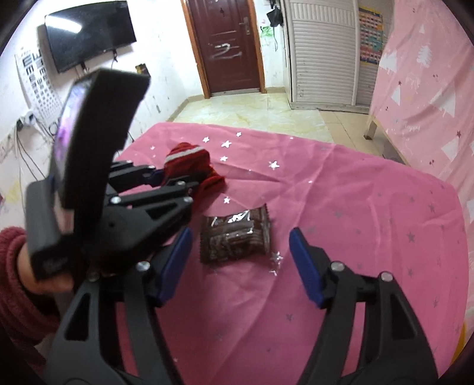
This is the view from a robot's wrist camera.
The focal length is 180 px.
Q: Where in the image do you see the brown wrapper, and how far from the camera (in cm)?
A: (x=235, y=235), 14.1 cm
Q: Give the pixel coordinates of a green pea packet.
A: Green pea packet not found
